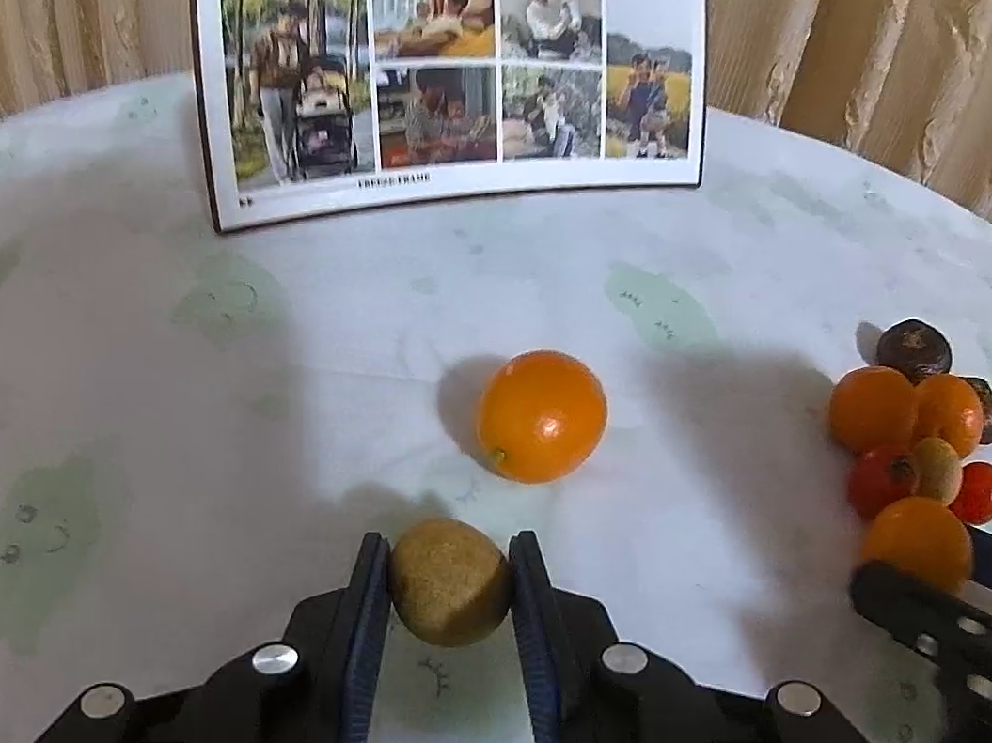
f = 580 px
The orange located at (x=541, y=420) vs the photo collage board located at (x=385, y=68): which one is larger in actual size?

photo collage board

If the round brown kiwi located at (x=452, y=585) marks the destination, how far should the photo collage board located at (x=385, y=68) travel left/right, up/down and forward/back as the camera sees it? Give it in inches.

right: 1.2, down: 7.6 and back: 5.2

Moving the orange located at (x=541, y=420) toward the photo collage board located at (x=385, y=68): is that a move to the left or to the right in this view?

left

